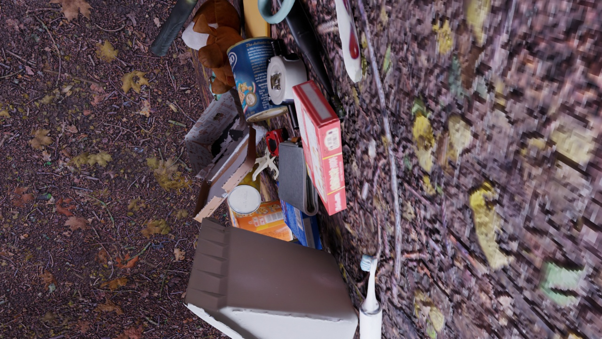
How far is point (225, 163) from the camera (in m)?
0.825
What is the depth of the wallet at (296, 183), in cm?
64.2
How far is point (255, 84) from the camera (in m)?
0.615
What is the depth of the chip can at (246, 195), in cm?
97.6
